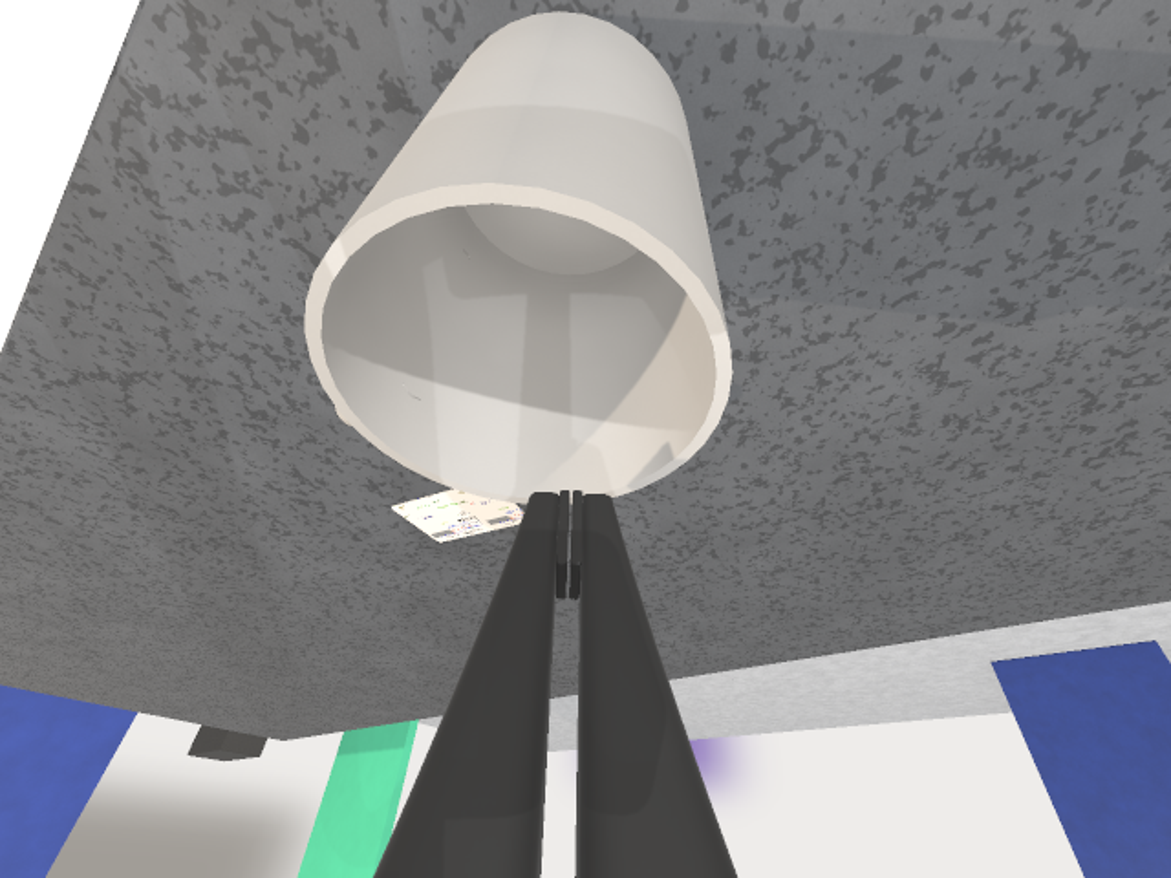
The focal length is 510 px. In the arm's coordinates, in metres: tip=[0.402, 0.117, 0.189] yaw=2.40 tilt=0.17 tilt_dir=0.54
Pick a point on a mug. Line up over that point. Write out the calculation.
Mug: pixel (531, 297)
Spot straight below the gripper: (594, 243)
Error right in the image: about -0.023 m
Error up in the image: about -0.014 m
Image right, in the arm's axes = (cos(yaw), sin(yaw)) = (cos(2.40), sin(2.40)) = (-0.737, 0.675)
Image up, in the arm's axes = (-sin(yaw), cos(yaw)) = (-0.675, -0.737)
Move = error right * image right + error up * image up = -0.023 * (-0.737, 0.675) + (-0.014) * (-0.675, -0.737) = (0.026, -0.005) m
New position = tip + move = (0.402, 0.117) + (0.026, -0.005) = (0.428, 0.112) m
Length of the move = sqrt(0.026^2 + (-0.005)^2) = 0.026 m
Lined up before moving (within 0.02 m)? 0.026 >= 0.02, so no
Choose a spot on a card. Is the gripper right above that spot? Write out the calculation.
Card: pixel (458, 514)
Spot straight below the gripper: (594, 243)
Error right in the image: about -0.086 m
Error up in the image: about -0.214 m
Image right, in the arm's axes = (cos(yaw), sin(yaw)) = (cos(2.40), sin(2.40)) = (-0.737, 0.675)
Image up, in the arm's axes = (-sin(yaw), cos(yaw)) = (-0.675, -0.737)
Move = error right * image right + error up * image up = -0.086 * (-0.737, 0.675) + (-0.214) * (-0.675, -0.737) = (0.208, 0.100) m
New position = tip + move = (0.402, 0.117) + (0.208, 0.100) = (0.610, 0.217) m
Length of the move = sqrt(0.208^2 + 0.100^2) = 0.231 m
Lined up (within 0.02 m)? 0.231 >= 0.02, so no
